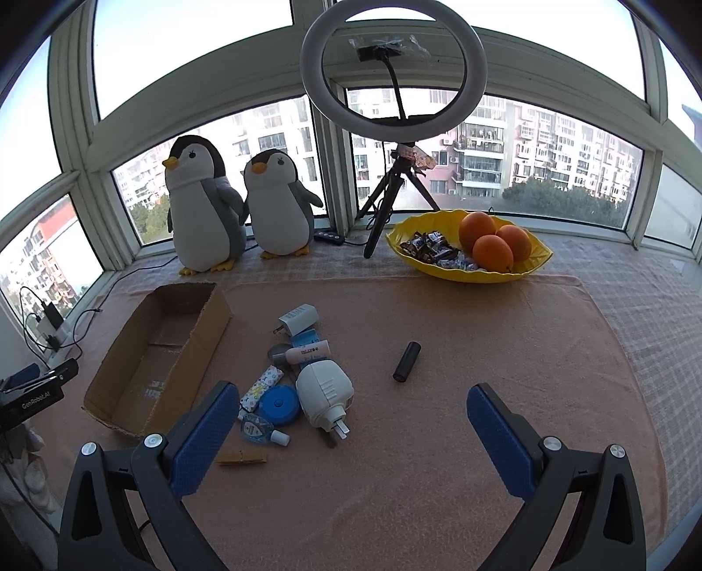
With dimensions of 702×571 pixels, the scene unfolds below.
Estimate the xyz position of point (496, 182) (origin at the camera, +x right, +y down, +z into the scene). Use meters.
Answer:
(0.330, -0.281, 0.512)

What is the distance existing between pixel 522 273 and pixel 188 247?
635mm

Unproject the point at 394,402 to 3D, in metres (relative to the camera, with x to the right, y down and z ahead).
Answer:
(0.046, 0.106, 0.283)

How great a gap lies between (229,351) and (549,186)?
2.511 ft

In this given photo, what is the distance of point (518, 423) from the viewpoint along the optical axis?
0.073m

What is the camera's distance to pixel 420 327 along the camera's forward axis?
0.361m

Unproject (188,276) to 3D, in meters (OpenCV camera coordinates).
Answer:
(-0.372, -0.068, 0.534)

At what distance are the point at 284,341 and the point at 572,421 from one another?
0.392 meters

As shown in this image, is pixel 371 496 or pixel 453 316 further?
pixel 453 316

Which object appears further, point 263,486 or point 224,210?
point 224,210

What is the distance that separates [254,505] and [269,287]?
0.348m

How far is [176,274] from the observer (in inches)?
21.70

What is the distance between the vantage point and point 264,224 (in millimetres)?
485

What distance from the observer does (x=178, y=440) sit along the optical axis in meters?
0.064

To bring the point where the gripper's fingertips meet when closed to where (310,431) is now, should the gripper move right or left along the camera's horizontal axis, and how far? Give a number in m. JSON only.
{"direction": "left", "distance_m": 0.046}

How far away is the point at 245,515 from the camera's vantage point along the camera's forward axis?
19.5 centimetres

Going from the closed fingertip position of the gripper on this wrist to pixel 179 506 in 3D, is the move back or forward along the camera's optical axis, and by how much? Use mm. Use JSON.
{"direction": "back", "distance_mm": 88}

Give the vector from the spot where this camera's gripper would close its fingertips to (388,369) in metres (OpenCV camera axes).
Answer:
(0.042, 0.039, 0.189)

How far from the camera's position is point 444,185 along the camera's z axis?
533mm

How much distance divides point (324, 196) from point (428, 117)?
0.290m

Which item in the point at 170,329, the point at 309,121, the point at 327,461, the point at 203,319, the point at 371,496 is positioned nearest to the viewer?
the point at 371,496

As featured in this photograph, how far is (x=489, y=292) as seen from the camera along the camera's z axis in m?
0.397

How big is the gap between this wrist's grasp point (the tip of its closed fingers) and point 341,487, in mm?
165

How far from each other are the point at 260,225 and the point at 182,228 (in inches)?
7.07

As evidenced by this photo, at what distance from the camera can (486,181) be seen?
0.514 metres

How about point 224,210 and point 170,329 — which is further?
point 224,210

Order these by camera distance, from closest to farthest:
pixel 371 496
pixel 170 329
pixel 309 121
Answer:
1. pixel 371 496
2. pixel 170 329
3. pixel 309 121
